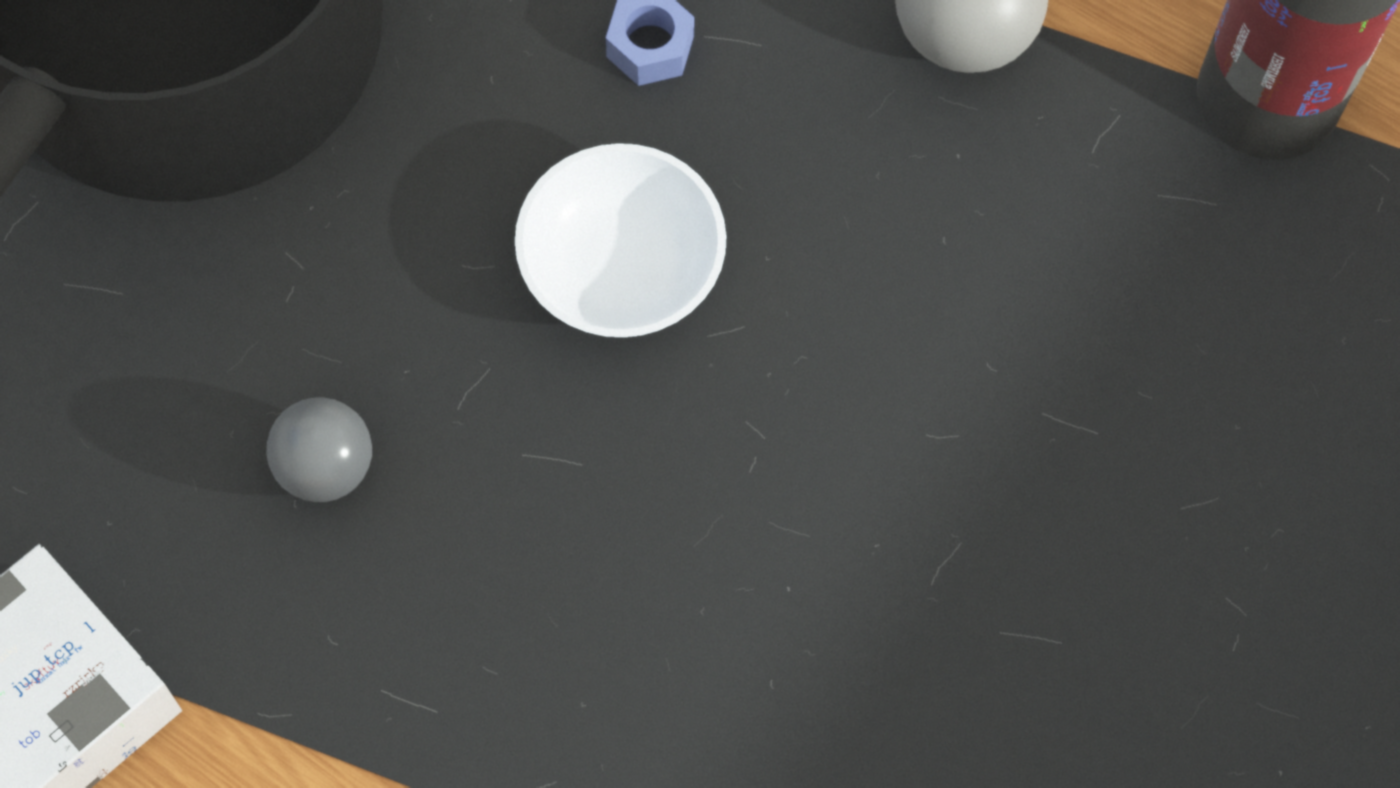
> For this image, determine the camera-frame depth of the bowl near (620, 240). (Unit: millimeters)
about 1105 mm
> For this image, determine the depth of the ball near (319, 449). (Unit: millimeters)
about 1035 mm
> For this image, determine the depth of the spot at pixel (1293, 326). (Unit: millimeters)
about 1099 mm
